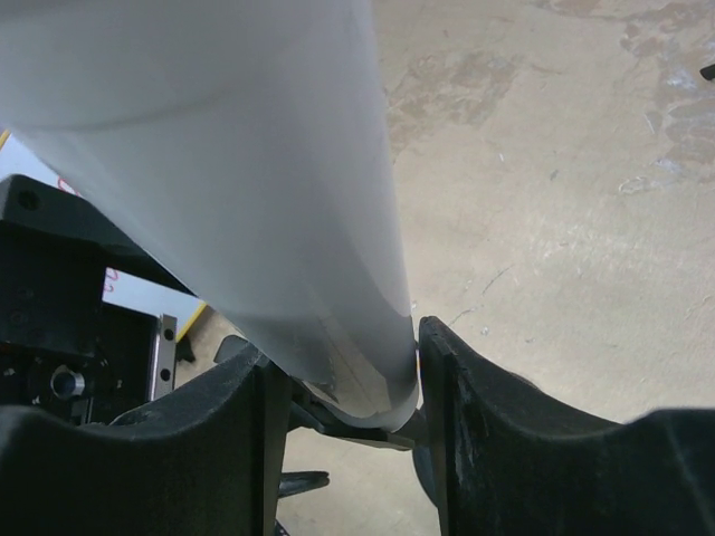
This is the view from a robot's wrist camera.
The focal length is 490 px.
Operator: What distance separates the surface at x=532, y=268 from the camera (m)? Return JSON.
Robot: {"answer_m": 0.370}
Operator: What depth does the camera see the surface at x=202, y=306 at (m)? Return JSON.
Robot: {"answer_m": 0.579}
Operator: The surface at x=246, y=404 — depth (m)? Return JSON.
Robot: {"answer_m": 0.088}
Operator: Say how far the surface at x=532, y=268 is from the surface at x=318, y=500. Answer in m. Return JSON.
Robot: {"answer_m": 0.262}
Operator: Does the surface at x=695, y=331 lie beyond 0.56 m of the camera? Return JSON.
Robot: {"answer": false}
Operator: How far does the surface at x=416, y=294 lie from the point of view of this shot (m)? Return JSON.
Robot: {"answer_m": 0.427}
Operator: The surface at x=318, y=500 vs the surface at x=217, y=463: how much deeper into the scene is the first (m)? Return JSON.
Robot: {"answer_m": 0.340}
